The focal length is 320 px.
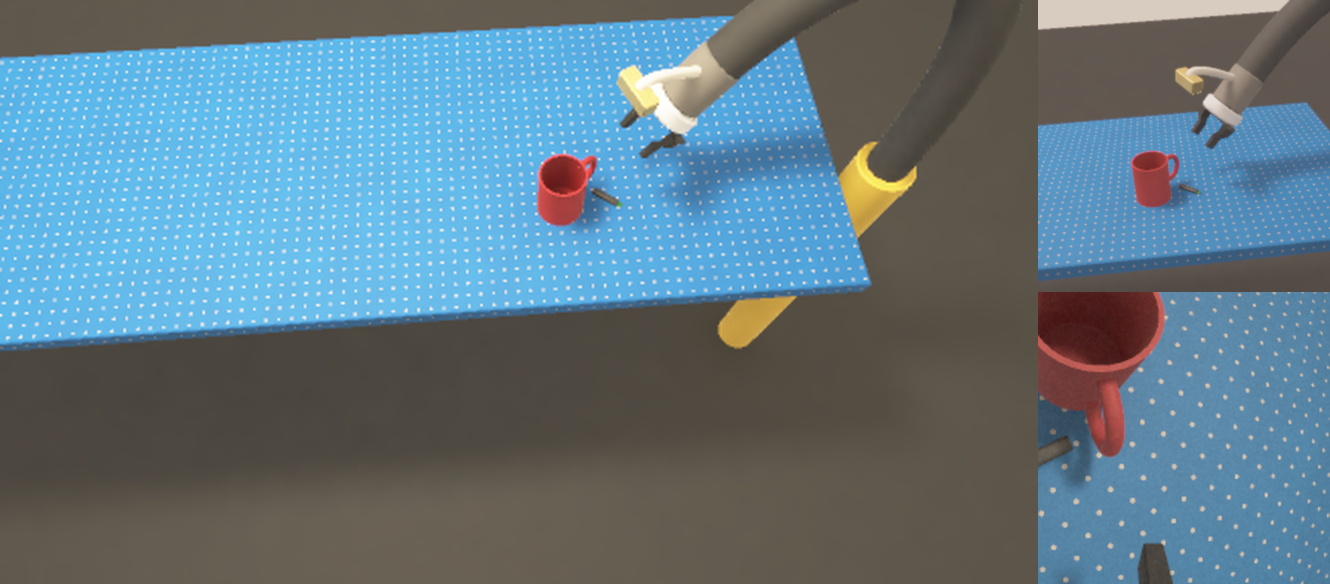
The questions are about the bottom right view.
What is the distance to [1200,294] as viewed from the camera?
0.878 ft

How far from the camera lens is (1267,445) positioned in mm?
275

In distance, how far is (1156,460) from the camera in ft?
0.754

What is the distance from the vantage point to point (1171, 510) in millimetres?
231

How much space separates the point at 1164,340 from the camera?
0.806ft
